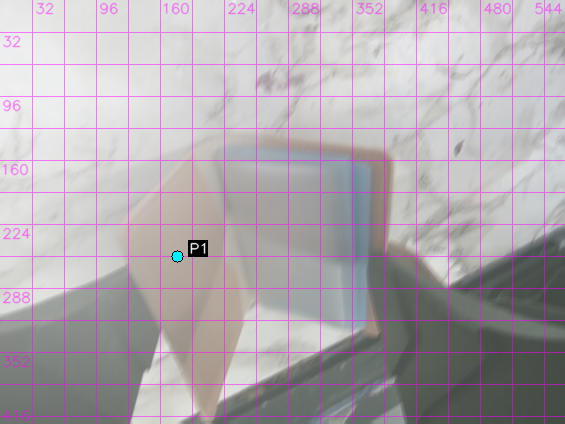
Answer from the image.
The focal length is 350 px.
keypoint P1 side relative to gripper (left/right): left
